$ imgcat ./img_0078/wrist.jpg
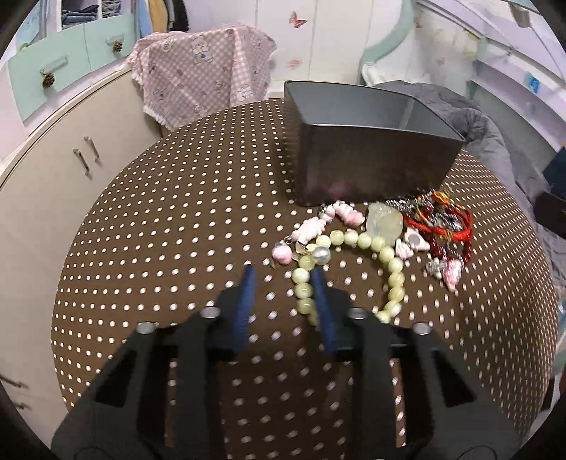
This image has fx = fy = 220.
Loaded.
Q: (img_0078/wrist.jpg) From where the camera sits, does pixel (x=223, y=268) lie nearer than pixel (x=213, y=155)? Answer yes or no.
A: Yes.
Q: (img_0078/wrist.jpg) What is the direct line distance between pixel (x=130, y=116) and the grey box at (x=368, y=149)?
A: 94.2 cm.
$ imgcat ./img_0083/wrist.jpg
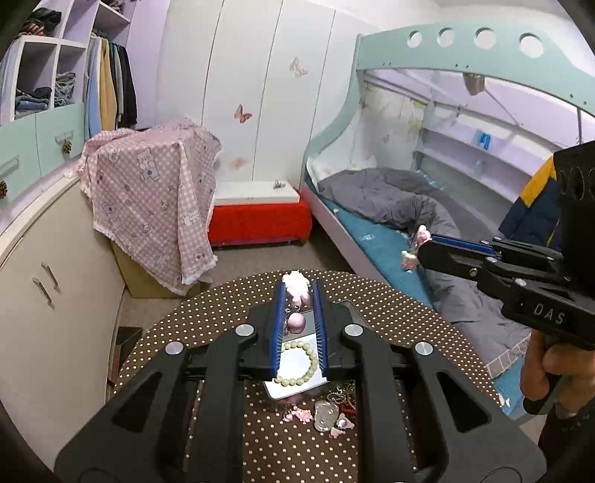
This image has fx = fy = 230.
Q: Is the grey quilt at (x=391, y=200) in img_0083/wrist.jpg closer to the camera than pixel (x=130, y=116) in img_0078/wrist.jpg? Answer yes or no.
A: No.
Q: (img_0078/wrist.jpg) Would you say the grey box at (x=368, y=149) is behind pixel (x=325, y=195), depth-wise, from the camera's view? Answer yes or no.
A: No.
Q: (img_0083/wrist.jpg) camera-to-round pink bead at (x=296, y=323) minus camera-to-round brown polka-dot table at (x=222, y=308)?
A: -21.0 cm.
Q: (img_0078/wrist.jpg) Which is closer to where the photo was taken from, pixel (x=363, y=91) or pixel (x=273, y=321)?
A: Pixel (x=273, y=321).
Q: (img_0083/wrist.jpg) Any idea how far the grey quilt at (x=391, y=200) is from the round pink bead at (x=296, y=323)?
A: 125.8 cm.
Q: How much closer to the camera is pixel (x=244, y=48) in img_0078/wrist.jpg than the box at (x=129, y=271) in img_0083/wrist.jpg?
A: 24.4 cm.
